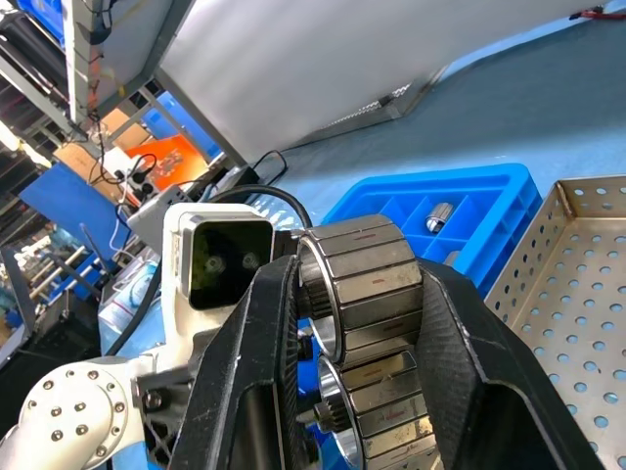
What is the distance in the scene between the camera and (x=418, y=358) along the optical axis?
3.48 inches

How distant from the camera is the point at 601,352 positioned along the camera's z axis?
0.219 m

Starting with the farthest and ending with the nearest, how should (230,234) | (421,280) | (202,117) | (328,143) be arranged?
(202,117) → (328,143) → (230,234) → (421,280)

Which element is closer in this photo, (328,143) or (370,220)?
(370,220)

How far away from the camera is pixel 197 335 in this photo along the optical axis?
0.171 m

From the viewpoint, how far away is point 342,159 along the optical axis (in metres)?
0.777

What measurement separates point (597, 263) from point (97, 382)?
12.61 inches

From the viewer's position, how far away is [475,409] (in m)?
0.063

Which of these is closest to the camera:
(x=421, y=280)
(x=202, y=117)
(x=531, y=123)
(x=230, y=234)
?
(x=421, y=280)

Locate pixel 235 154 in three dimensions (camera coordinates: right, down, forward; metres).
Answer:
(-0.287, -0.316, 1.464)

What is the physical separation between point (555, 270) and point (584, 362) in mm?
74

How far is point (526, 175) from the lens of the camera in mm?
289

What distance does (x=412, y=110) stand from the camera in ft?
2.366

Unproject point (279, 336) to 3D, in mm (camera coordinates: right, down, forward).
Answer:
(-5, 17, 66)

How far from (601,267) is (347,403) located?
9.58 inches

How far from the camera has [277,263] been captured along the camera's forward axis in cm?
8.5

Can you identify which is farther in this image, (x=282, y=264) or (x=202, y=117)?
(x=202, y=117)

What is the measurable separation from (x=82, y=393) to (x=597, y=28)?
67.1cm

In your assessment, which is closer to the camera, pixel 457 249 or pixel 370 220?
pixel 370 220

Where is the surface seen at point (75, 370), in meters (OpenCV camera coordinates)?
(-0.132, 0.074, 0.214)

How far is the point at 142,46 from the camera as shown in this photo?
79.3 centimetres

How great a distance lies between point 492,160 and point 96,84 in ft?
2.416

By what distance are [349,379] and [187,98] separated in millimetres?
1384
